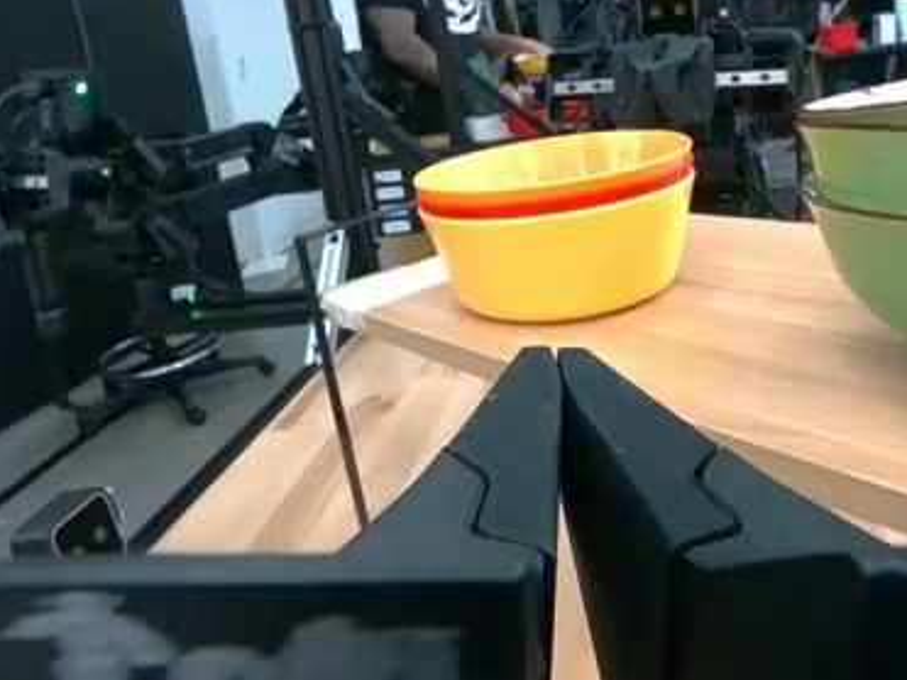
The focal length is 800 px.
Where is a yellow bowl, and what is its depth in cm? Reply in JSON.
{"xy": [561, 267], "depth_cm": 30.0}
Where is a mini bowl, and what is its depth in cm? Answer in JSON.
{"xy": [893, 170], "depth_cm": 18.9}
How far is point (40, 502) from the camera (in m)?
2.297
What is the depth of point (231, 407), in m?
2.741
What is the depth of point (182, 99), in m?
3.229
